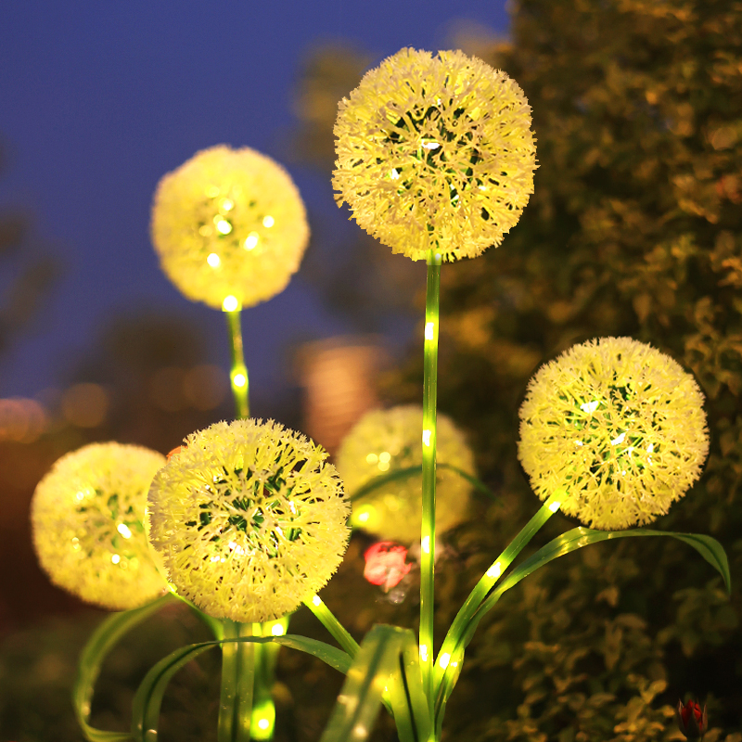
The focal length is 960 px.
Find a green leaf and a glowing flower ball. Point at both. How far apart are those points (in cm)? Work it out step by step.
Green leaf: pixel (555, 552), depth ≈ 46.7 cm
Glowing flower ball: pixel (435, 154), depth ≈ 43.2 cm
Offset in the image plane ≈ 19.6 cm
Depth offset = 46.7 − 43.2 = 3.5 cm
Straight-line distance = √(offset in the image plane² + depth offset²) = √(19.6² + 3.5²) = 19.9 cm
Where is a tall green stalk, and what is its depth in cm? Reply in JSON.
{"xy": [428, 473], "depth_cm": 47.5}
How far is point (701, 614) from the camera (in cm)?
55.5
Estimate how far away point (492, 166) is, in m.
0.43
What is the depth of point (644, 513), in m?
0.46
